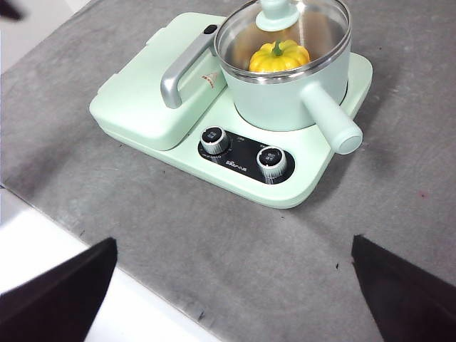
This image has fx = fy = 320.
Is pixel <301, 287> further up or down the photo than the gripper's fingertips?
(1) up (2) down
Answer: 2
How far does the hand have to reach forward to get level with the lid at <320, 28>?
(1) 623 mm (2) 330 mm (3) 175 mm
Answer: 2
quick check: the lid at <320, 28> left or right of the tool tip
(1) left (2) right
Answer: 2
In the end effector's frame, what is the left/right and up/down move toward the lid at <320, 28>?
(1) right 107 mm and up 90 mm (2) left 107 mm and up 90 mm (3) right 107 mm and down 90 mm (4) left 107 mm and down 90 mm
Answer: 1
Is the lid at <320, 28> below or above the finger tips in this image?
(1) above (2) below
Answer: 1
